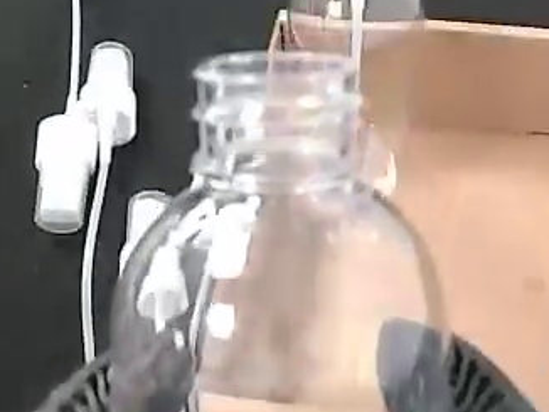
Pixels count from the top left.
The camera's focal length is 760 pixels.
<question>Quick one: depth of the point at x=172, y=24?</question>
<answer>The camera is 0.36 meters from the point at x=172, y=24.</answer>
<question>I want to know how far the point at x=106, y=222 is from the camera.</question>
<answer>Looks like 0.30 meters.</answer>
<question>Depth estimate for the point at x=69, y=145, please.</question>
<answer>Somewhere near 0.29 meters.</answer>
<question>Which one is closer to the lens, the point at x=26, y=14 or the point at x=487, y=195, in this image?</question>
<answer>The point at x=487, y=195, I think.</answer>
